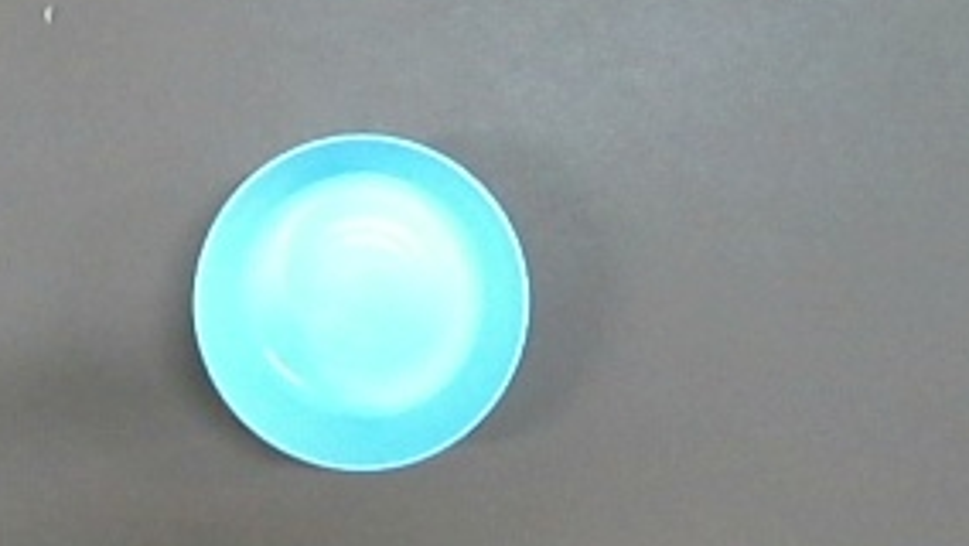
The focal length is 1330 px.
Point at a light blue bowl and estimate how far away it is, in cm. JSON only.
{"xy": [363, 267], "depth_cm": 50.9}
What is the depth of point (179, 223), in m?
0.51
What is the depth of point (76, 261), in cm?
51.4
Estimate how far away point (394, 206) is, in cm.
50.2
